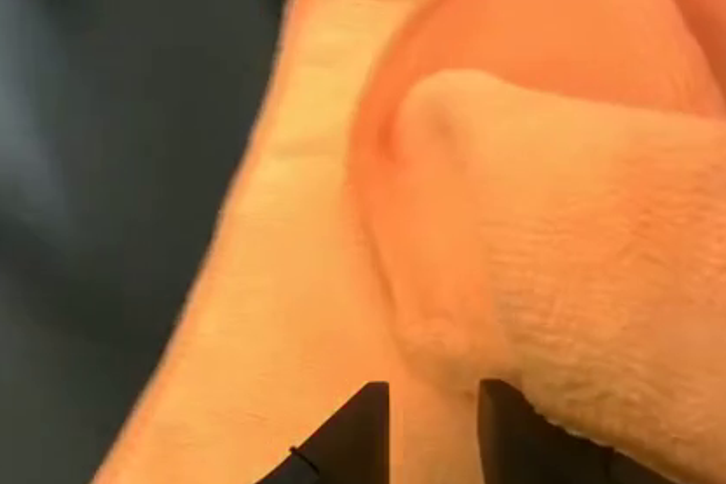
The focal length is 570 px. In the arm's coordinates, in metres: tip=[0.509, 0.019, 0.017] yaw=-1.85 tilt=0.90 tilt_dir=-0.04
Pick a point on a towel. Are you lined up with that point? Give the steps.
Towel: at (582, 191)
Spot straight below the gripper: (447, 427)
Offset right in the picture: about 0.032 m
Offset up in the picture: about 0.030 m
Picture right, in the arm's axes = (cos(yaw), sin(yaw)) = (cos(-1.85), sin(-1.85)) = (-0.276, -0.961)
Picture up, in the arm's axes = (-sin(yaw), cos(yaw)) = (0.961, -0.276)
Move = offset right * picture right + offset up * picture up = 0.032 * (-0.276, -0.961) + 0.030 * (0.961, -0.276) = (0.020, -0.039) m
Target = tip + move = (0.509, 0.019) + (0.020, -0.039) = (0.529, -0.020) m
Length of the move = sqrt(0.020^2 + (-0.039)^2) = 0.044 m
Lined up (within 0.02 m)? 0.044 >= 0.02, so no
